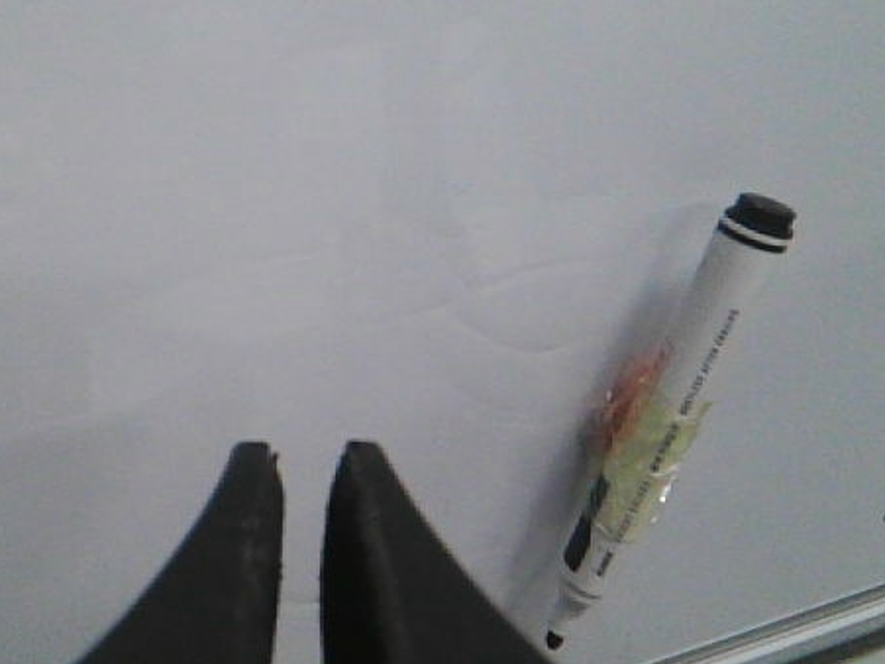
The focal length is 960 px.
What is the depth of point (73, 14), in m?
0.17
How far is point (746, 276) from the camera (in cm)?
23.5
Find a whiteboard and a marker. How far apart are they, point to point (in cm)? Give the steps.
Whiteboard: at (128, 142), depth ≈ 18.5 cm
Marker: at (650, 423), depth ≈ 25.1 cm
Gap across the image ≈ 14.0 cm
Depth gap = 25.1 - 18.5 = 6.6 cm
Straight-line distance = √(gap across the image² + depth gap²) = √(14.0² + 6.6²) = 15.5 cm
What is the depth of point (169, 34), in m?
0.18
